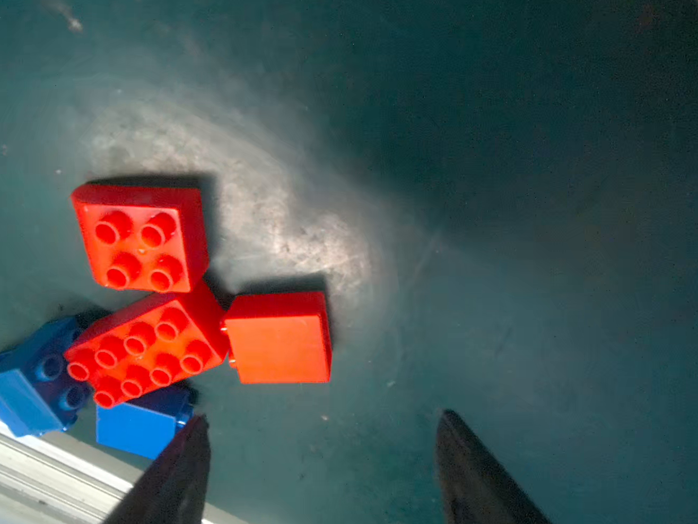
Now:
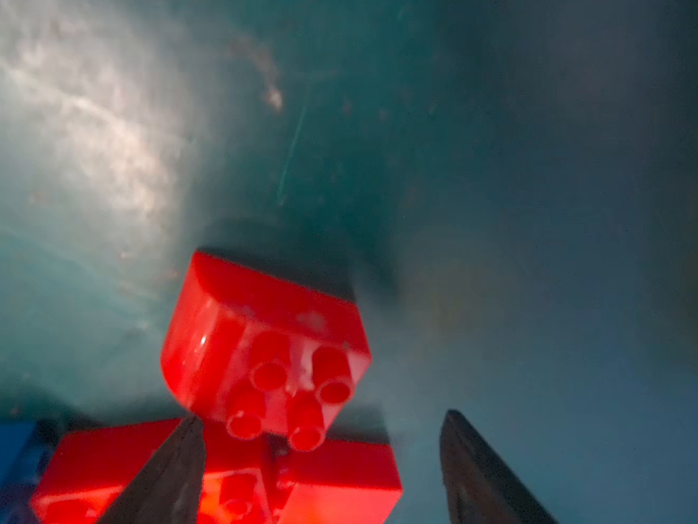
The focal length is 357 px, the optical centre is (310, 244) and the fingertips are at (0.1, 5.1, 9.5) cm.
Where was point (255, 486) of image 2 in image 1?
[183, 317]
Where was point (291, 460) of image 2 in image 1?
[227, 311]
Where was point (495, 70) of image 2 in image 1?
out of view
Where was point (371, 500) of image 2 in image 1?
[298, 331]
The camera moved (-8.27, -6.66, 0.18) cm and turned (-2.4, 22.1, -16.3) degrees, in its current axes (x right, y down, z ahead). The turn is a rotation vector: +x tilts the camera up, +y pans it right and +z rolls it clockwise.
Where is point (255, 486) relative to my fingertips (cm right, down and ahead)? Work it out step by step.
Same point in image 1: (183, 317)
Lens distortion: small
With the camera's turn undone = (183, 317) rotated by (2.4, -22.1, 16.3) degrees = (-24, 247)
Shift in x = -24 - 255 = -279 px
Pixels from centre = -24 - 310 = -334 px
Depth = (focal length * move right - pixels from centre * move ahead) / shift = (357 * (-8.27) - (-334) * 0.18) / (-279) = (-2952.39 - (-60.12)) / (-279) = -2892.27 / (-279) = 10.4 cm
Right of the camera ≈ -1.6 cm
Down from the camera ≈ 6.6 cm
Offset = (right, down, depth) - fingertips = (-1.6, 6.6, 10.4) - (0.1, 5.1, 9.5) = (-1.7, 1.5, 0.9) cm
Between the fingers? maybe
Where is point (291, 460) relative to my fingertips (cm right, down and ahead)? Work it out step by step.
Same point in image 1: (227, 311)
Lens distortion: small
With the camera's turn undone = (227, 311) rotated by (2.4, -22.1, 16.3) degrees = (43, 254)
Shift in x = 43 - 291 = -248 px
Pixels from centre = 43 - 310 = -267 px
Depth = (focal length * move right - pixels from centre * move ahead) / shift = (357 * (-8.27) - (-267) * 0.18) / (-248) = (-2952.39 - (-48.06)) / (-248) = -2904.33 / (-248) = 11.7 cm
Right of the camera ≈ -0.6 cm
Down from the camera ≈ 6.6 cm
Offset = (right, down, depth) - fingertips = (-0.6, 6.6, 11.7) - (0.1, 5.1, 9.5) = (-0.7, 1.5, 2.2) cm
Between the fingers? no
